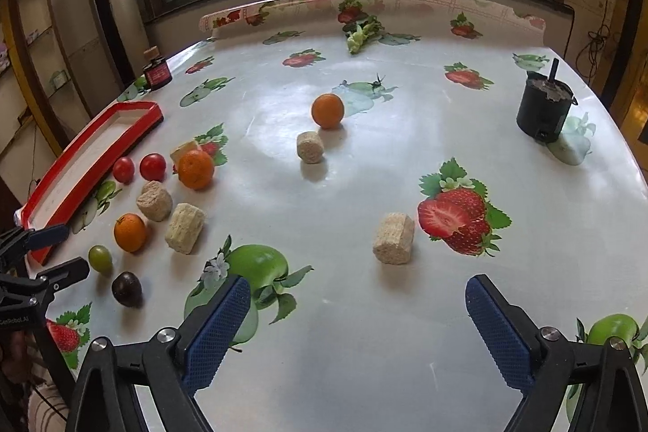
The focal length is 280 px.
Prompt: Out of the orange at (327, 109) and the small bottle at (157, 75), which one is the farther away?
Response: the small bottle

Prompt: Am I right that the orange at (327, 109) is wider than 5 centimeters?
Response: no

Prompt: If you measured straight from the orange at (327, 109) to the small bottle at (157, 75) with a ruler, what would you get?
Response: 45.8 centimeters

